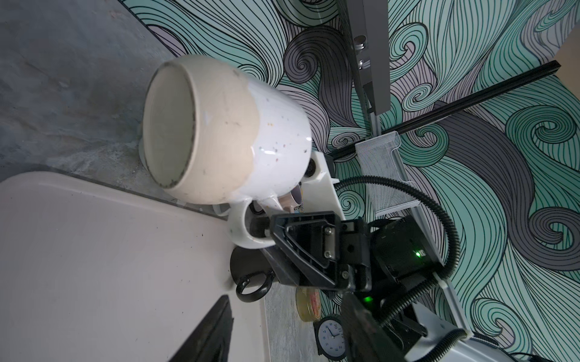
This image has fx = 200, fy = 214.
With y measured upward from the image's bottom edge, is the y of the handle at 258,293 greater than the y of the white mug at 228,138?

no

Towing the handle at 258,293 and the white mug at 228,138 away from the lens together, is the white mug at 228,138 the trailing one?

yes

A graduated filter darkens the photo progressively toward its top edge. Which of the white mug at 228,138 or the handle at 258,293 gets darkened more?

the white mug

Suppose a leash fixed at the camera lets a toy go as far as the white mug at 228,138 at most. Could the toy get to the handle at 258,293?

no

